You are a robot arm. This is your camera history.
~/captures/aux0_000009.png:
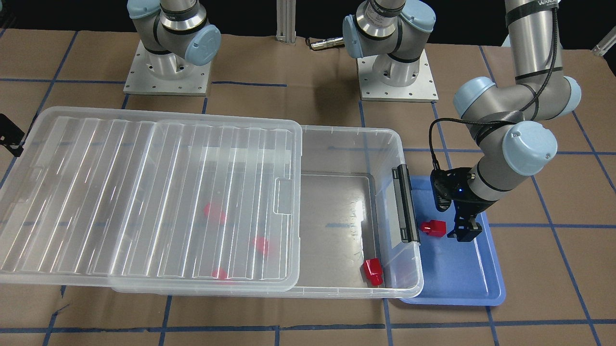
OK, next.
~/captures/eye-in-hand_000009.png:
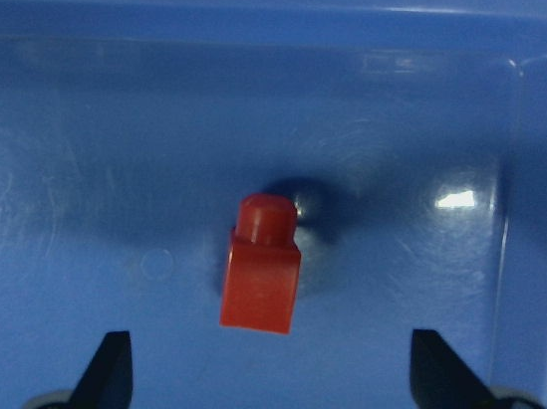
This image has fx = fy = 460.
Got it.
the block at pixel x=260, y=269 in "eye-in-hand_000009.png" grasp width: 1.1 inches
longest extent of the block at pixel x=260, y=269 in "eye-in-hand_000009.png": 2.3 inches
